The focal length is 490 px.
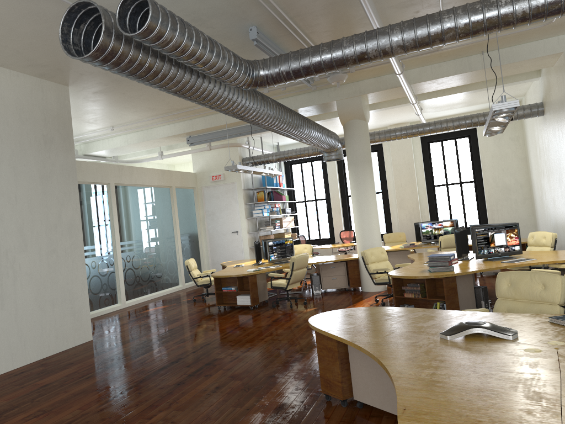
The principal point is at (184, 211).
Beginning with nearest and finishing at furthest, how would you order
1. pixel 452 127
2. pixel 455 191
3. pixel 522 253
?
pixel 522 253, pixel 452 127, pixel 455 191

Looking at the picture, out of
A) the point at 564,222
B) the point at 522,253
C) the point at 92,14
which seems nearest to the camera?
the point at 92,14

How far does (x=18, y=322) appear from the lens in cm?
712

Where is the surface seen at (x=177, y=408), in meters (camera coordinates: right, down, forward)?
(-0.07, 1.92, 4.80)

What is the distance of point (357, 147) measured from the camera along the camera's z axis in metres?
10.5

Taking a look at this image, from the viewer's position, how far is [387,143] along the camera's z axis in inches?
645

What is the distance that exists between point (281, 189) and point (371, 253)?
25.7ft

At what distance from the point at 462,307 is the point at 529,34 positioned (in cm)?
492

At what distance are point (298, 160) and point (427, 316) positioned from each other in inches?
557

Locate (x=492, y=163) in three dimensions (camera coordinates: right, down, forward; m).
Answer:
(9.41, -1.47, 14.94)

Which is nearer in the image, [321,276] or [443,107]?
[321,276]

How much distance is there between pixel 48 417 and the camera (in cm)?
492

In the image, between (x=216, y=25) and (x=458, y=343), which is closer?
(x=458, y=343)

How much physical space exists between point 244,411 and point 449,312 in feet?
6.82

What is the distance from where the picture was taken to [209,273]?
11272 mm

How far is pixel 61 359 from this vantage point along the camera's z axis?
23.9 ft

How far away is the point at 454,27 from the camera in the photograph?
194 inches

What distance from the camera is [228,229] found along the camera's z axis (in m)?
15.3

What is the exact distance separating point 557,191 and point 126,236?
383 inches

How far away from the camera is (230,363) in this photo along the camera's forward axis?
6.15 metres

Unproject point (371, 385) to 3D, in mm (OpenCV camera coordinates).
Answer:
(1589, 1475, 4173)

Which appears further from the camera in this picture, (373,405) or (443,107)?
(443,107)

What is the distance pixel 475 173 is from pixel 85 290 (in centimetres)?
1309
